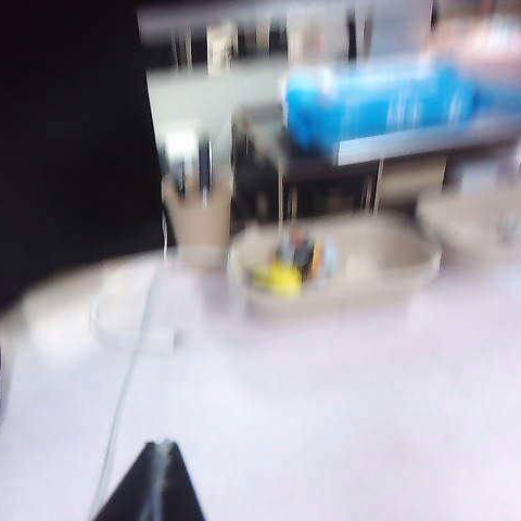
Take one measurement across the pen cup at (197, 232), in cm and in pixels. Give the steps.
Actual span: about 9.1 cm
Opposite edges: (197, 182), (197, 266)
Span in the image = 266 - 182 = 84 px
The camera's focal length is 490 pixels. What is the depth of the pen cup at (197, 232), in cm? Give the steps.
Depth = focal length * actual span / span in the image = 490 * 9.1 / 84 = 53.1 cm
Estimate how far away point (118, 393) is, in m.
0.40
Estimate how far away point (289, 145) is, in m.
0.52
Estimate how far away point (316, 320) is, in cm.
45.1
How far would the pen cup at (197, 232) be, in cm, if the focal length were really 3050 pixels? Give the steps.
Depth = focal length * actual span / span in the image = 3050 * 9.1 / 84 = 330.4 cm
